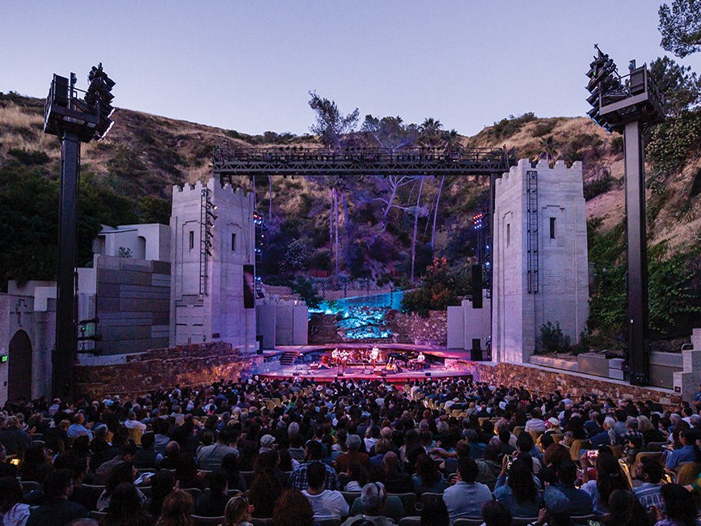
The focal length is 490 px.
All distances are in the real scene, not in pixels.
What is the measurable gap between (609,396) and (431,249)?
1590 inches

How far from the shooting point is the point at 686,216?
22.4 m

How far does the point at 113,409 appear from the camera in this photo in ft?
31.2

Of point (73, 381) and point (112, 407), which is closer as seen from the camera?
point (112, 407)

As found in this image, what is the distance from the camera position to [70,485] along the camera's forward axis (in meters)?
3.99

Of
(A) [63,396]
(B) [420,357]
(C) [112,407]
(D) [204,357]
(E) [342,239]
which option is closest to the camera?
(C) [112,407]

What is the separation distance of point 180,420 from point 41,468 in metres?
4.26

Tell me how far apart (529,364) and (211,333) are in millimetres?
15126

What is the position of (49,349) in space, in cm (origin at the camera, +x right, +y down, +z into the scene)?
(-1055, 302, 1679)

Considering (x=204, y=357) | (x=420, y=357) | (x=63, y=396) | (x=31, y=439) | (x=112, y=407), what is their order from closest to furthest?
1. (x=31, y=439)
2. (x=112, y=407)
3. (x=63, y=396)
4. (x=204, y=357)
5. (x=420, y=357)

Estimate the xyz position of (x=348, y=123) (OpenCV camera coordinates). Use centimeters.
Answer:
(-20, -1522, 5354)

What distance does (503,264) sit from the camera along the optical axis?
80.8 ft

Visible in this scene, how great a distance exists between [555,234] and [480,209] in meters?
34.1

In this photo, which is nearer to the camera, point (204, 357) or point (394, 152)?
point (204, 357)

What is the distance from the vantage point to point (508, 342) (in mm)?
23480

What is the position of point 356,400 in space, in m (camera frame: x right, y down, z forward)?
(0.14, 3.22, 11.47)

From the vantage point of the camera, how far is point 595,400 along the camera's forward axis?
12438mm

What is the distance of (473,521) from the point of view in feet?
13.1

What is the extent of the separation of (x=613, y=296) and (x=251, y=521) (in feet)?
69.0

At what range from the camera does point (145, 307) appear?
24.1 meters

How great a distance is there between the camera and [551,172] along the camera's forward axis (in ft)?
74.8

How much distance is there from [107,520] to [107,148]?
249ft

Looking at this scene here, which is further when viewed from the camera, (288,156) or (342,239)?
(342,239)
